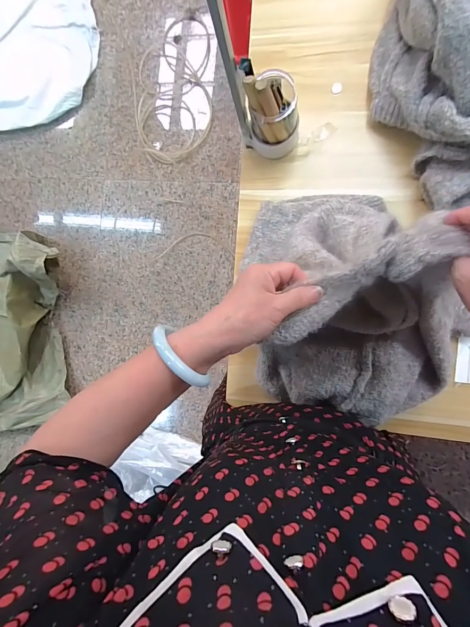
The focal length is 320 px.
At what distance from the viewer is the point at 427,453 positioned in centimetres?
118.3

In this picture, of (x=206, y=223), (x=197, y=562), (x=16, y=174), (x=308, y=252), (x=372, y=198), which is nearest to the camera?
(x=197, y=562)

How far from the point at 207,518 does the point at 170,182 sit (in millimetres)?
1362

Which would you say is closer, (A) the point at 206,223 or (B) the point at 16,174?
(A) the point at 206,223

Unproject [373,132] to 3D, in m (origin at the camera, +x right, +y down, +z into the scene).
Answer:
(0.234, -0.305, 0.540)

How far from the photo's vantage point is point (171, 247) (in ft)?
4.48

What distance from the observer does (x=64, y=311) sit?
1459 mm

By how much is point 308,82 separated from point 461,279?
1.577 ft

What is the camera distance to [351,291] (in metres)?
0.30

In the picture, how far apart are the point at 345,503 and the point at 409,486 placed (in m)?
0.05

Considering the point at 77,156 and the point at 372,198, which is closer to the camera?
the point at 372,198

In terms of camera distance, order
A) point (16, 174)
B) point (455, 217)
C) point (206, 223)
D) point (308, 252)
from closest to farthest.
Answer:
1. point (455, 217)
2. point (308, 252)
3. point (206, 223)
4. point (16, 174)

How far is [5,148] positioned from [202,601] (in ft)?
6.33

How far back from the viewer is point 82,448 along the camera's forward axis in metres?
0.28

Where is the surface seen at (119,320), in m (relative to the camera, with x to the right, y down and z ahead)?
(-0.509, 0.032, 1.411)

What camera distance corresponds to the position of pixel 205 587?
16.7 cm

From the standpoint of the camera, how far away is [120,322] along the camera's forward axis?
4.631 feet

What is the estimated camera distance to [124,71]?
1.36 metres

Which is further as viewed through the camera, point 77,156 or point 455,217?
point 77,156

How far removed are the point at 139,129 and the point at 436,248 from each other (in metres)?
1.44

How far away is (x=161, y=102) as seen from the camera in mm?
1331

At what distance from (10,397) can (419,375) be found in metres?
1.67

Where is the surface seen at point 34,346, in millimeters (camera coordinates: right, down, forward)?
(-913, 152, 1456)
